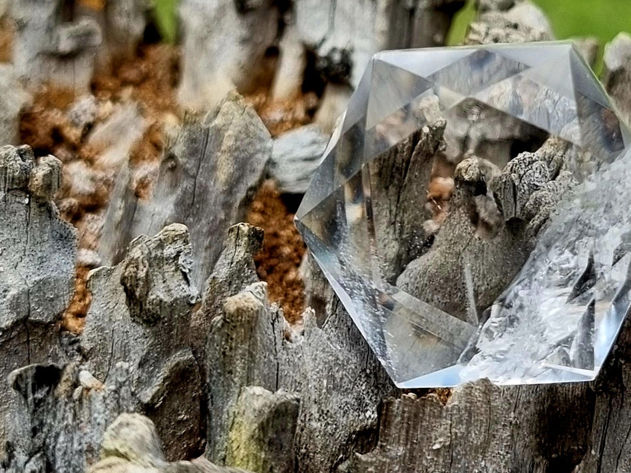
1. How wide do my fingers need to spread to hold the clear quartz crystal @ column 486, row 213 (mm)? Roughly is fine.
41
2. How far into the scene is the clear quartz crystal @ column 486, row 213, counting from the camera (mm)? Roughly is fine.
238
